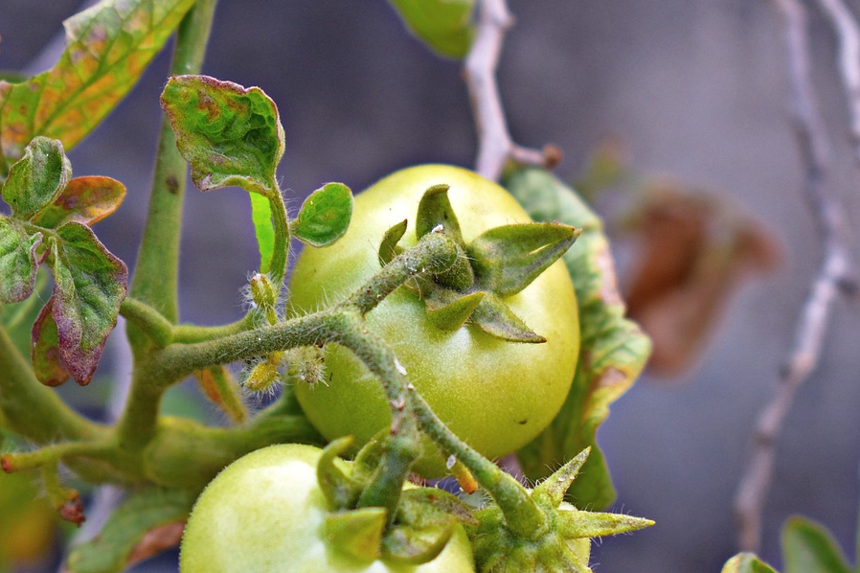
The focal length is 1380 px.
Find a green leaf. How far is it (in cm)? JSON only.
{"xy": [598, 342], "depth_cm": 27.8}
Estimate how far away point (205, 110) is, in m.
0.222
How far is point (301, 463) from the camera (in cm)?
21.8
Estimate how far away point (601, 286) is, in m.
0.284
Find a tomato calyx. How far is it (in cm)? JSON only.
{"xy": [479, 266], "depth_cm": 23.3}
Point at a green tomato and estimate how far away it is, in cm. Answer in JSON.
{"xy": [429, 353], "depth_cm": 23.0}
